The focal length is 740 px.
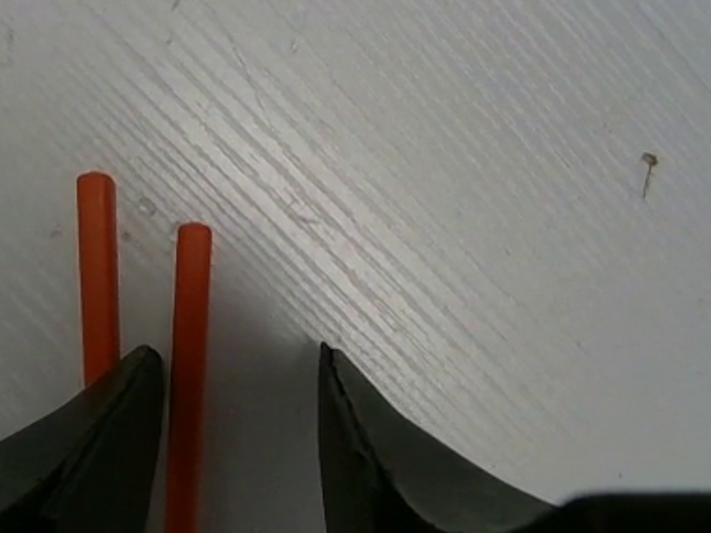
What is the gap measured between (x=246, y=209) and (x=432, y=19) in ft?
0.185

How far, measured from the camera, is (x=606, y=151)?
16.5 centimetres

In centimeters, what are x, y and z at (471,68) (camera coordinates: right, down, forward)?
(2.4, -4.2, 16.0)

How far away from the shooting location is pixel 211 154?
14.9 centimetres

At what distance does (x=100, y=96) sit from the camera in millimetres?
145

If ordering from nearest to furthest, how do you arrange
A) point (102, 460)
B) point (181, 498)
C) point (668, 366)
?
point (102, 460)
point (181, 498)
point (668, 366)

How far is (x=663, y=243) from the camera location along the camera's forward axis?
0.549ft

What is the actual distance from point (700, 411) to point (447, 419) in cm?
5.7

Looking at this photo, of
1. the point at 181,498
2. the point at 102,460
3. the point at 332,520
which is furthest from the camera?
the point at 181,498

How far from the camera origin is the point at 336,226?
0.154 m

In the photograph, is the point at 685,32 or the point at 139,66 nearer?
the point at 139,66

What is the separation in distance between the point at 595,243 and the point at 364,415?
8.3 cm

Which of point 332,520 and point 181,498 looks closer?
point 332,520

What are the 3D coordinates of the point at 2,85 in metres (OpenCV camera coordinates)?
(-0.071, -0.037, 0.141)

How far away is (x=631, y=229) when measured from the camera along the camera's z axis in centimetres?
16.6

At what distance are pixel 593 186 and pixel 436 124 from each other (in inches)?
1.45

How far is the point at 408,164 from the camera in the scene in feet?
0.515

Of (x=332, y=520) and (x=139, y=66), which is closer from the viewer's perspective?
(x=332, y=520)

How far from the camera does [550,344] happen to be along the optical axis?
0.532 feet

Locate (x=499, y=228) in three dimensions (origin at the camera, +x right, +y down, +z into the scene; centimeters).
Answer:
(3.0, -0.8, 16.0)

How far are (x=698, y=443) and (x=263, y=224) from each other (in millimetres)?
106

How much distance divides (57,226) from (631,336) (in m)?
0.124

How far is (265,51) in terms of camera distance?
152 mm
